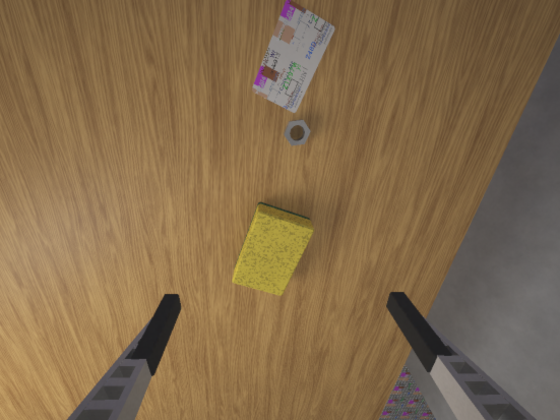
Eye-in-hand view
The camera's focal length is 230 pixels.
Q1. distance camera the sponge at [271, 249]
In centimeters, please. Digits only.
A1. 29.5

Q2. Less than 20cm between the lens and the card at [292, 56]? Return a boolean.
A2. false

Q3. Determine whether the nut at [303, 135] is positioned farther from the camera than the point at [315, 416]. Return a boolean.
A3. false

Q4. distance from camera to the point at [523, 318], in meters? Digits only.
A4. 0.504

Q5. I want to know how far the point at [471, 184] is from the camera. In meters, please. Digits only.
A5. 0.317

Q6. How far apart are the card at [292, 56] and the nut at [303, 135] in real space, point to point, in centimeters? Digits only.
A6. 7.9

